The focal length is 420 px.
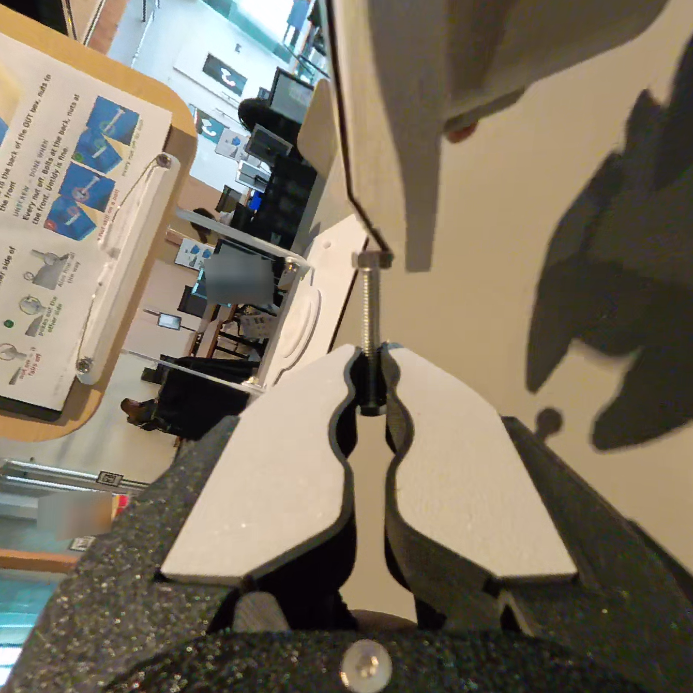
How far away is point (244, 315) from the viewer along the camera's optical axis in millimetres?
4056

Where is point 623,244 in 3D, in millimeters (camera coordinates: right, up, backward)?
(97, 35, -145)

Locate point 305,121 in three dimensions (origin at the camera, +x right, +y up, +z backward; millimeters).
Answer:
(-159, 903, -1825)

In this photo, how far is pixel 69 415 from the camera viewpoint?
0.370 meters

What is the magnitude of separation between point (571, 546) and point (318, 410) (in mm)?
58

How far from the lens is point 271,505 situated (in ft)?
0.241

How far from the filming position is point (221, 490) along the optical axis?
3.03 inches

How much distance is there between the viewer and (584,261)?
0.512 feet

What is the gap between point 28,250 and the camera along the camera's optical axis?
0.373 meters

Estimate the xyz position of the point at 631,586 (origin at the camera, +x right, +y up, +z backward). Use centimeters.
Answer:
(4.3, -3.7, -5.7)

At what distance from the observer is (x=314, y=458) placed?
0.084 m

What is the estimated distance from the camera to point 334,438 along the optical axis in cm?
9.0

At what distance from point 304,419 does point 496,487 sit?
0.145ft

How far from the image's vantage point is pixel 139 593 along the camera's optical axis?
0.195ft
